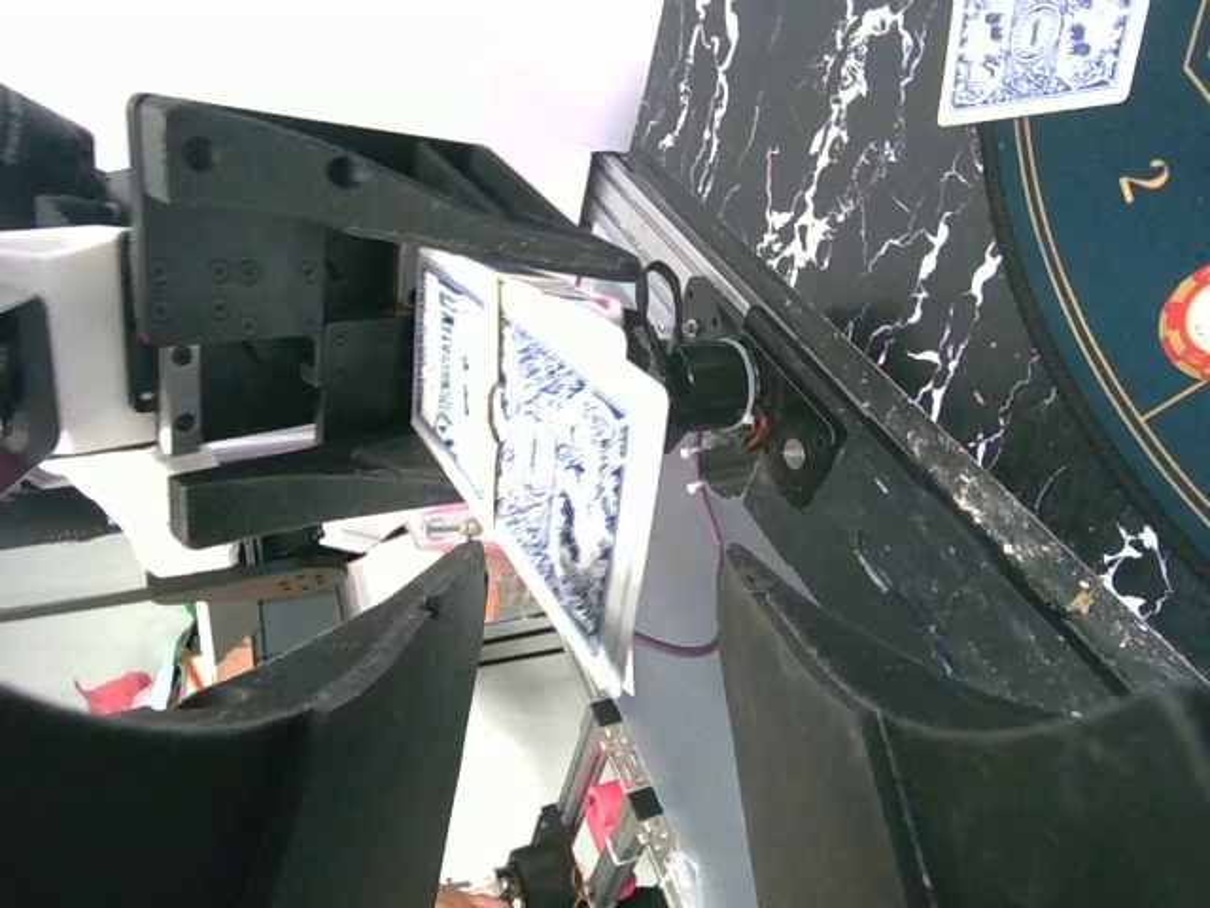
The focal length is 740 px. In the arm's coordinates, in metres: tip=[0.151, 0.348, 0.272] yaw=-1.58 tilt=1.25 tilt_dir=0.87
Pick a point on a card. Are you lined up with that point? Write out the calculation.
Card: pixel (1023, 57)
Spot straight below the gripper: (598, 560)
Gap right in the picture ≈ -0.112 m (measured in the arm's xy plane; from this camera angle, the point appears right of the landing spot)
Gap up in the picture ≈ 0.154 m
Picture right, in the arm's axes = (cos(yaw), sin(yaw)) = (cos(-1.58), sin(-1.58)) = (-0.009, -1.000)
Picture up, in the arm's axes = (-sin(yaw), cos(yaw)) = (1.000, -0.009)
Move = gap right × picture right + gap up × picture up = -0.112 × (-0.009, -1.000) + 0.154 × (1.000, -0.009) = (0.155, 0.111) m
New position = tip + move = (0.151, 0.348) + (0.155, 0.111) = (0.306, 0.459) m
Length of the move = √(0.155² + 0.111²) = 0.191 m
Lined up (within 0.02 m)? 0.191 ≥ 0.02, so no
